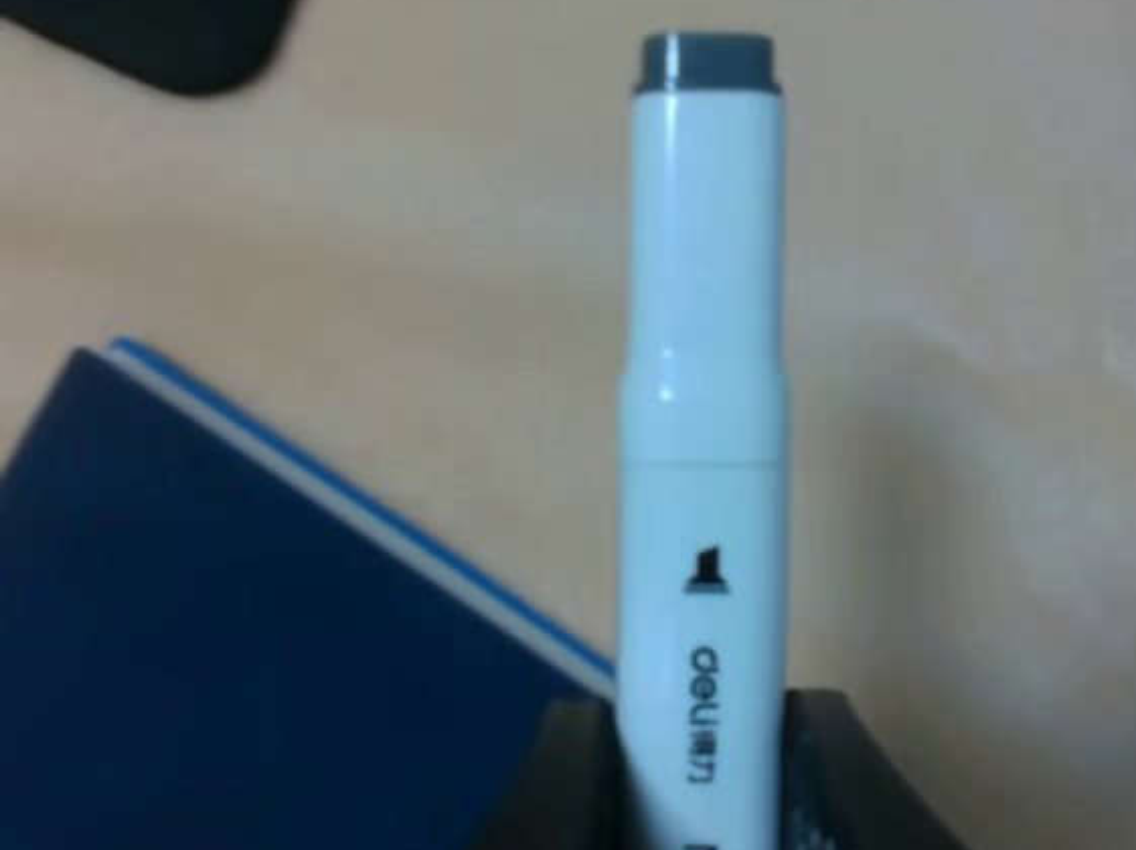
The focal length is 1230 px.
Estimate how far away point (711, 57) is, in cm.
10.1
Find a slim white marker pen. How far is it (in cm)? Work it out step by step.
Pixel: (703, 389)
Edges: (623, 494), (787, 497)
Apparent span = sqrt((787 - 623)^2 + (497 - 494)^2) = 164 px
Physical span ≈ 1.4 cm
Depth = focal length * physical span / apparent span = 1230 * 1.4 / 164 = 10.5 cm
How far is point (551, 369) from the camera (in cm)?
23.2
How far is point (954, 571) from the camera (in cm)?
24.4
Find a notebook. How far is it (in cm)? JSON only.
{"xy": [272, 703], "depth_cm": 23.4}
